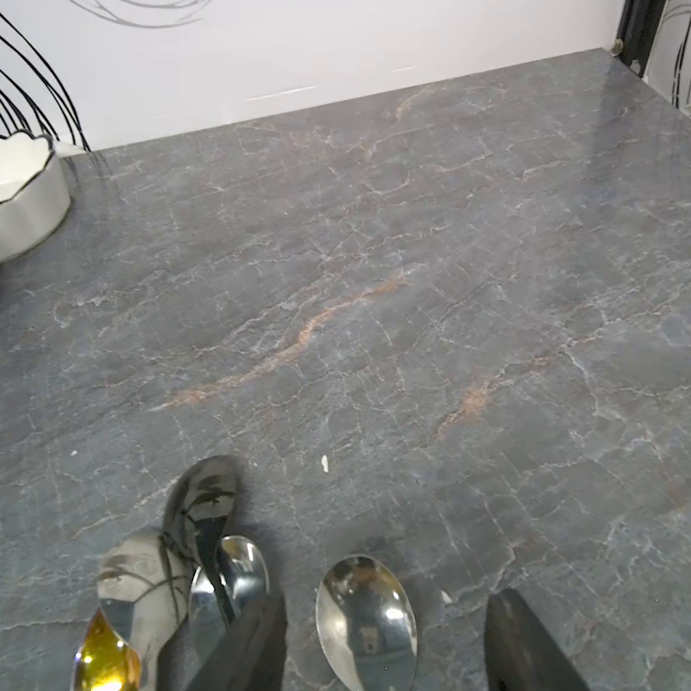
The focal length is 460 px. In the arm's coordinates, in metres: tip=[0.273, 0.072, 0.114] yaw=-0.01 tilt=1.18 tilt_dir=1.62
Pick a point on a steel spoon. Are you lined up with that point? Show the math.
Steel spoon: pixel (366, 624)
Spot straight below the gripper: (427, 689)
Gap right in the image ~ -0.021 m
Gap up in the image ~ 0.018 m
Image right, in the arm's axes = (cos(yaw), sin(yaw)) = (cos(-0.01), sin(-0.01)) = (1.000, -0.010)
Image up, in the arm's axes = (-sin(yaw), cos(yaw)) = (0.010, 1.000)
Move = gap right * image right + gap up * image up = -0.021 * (1.000, -0.010) + 0.018 * (0.010, 1.000) = (-0.021, 0.018) m
Goal = tip + move = (0.273, 0.072) + (-0.021, 0.018) = (0.252, 0.090) m
Length of the move = sqrt((-0.021)**2 + 0.018**2) = 0.028 m
Lined up (within 0.02 m)? 0.028 >= 0.02, so no
